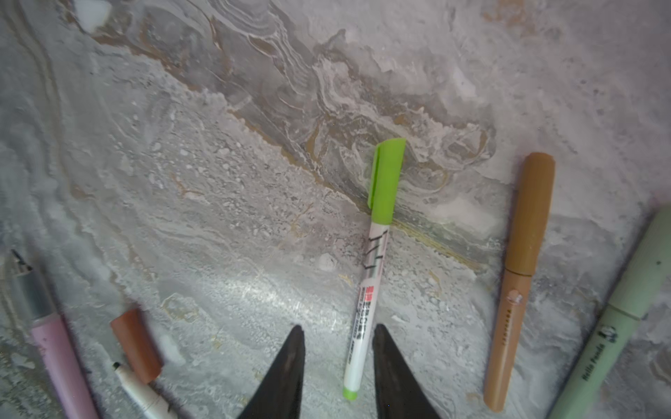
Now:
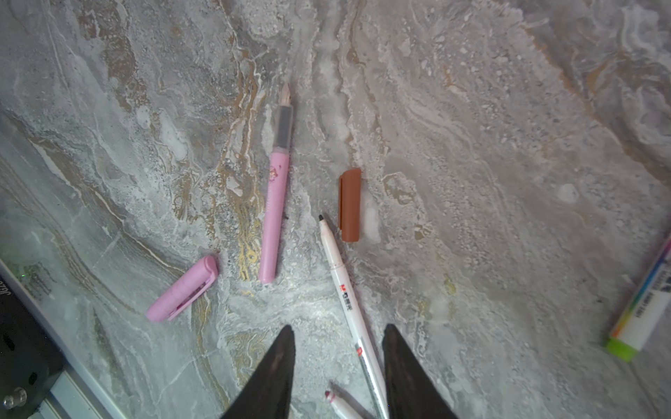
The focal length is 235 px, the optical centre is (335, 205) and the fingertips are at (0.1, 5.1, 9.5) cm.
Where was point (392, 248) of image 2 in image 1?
[198, 363]
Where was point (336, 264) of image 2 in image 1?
[147, 404]
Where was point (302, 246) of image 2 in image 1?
[117, 392]
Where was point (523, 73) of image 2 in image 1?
[248, 160]
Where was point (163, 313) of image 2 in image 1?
out of view
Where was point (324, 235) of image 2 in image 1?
[124, 382]
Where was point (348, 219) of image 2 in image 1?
[137, 360]
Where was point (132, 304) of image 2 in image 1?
out of view
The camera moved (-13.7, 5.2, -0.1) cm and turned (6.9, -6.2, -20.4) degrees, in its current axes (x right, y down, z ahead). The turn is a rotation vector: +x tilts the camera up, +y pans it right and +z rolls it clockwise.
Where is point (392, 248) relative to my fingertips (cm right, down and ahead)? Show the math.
Same point in image 1: (198, 363)
Lens distortion: small
Without the rotation = (198, 363) rotated by (-6.9, 6.2, 20.4) degrees = (170, 338)
Disparity in x = 170 - 392 = -222 px
Pixels from centre = 170 - 335 = -165 px
Depth = (focal length · move right - pixels from centre · move ahead) / disparity = (235 · (-13.7) - (-165) · (-0.1)) / (-222) = (-3219.5 - 16.5) / (-222) = -3236 / (-222) = 14.6 cm
Right of the camera ≈ 3.5 cm
Down from the camera ≈ 2.5 cm
Offset = (right, down, depth) - fingertips = (3.5, 2.5, 14.6) - (0.1, 5.1, 9.5) = (3.4, -2.6, 5.1) cm
Would closing now pinch that exact spot? no
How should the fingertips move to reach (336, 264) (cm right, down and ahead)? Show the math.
Same point in image 1: (147, 404)
Lens distortion: small
Without the rotation = (147, 404) rotated by (-6.9, 6.2, 20.4) degrees = (110, 357)
Disparity in x = 110 - 336 = -226 px
Pixels from centre = 110 - 335 = -225 px
Depth = (focal length · move right - pixels from centre · move ahead) / disparity = (235 · (-13.7) - (-225) · (-0.1)) / (-226) = (-3219.5 - 22.5) / (-226) = -3242 / (-226) = 14.3 cm
Right of the camera ≈ 0.1 cm
Down from the camera ≈ 3.3 cm
Offset = (right, down, depth) - fingertips = (0.1, 3.3, 14.3) - (0.1, 5.1, 9.5) = (0.0, -1.8, 4.8) cm
Would closing now pinch that exact spot? no
